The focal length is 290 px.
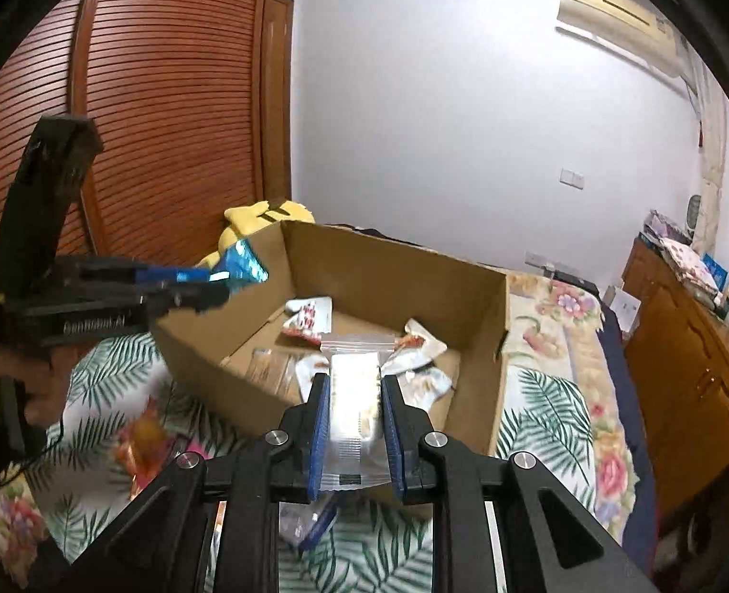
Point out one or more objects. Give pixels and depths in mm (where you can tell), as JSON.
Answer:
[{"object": "clear packet", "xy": [355, 400]}, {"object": "orange packet", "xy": [144, 439], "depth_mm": 196}]

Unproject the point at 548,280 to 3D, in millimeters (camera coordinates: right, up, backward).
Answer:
(781, 73, -1069)

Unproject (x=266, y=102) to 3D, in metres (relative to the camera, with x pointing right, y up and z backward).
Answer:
(-0.384, 0.784, -0.945)

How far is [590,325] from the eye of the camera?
88.6 centimetres

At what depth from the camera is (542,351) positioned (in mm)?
778

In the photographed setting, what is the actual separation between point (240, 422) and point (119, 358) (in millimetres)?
251

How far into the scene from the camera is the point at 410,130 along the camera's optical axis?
166.5 centimetres

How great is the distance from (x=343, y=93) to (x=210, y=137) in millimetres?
1266

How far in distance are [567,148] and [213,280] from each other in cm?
197.3

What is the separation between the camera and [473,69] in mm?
1287

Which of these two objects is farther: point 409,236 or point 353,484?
point 409,236

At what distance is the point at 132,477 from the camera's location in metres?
0.17

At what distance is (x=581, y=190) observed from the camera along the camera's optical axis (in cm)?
139.7

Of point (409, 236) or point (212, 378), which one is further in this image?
point (409, 236)

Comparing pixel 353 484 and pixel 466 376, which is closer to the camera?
pixel 353 484

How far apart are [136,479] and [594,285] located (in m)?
2.33

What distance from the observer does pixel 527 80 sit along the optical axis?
119.0 centimetres

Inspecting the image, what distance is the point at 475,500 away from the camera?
54 mm
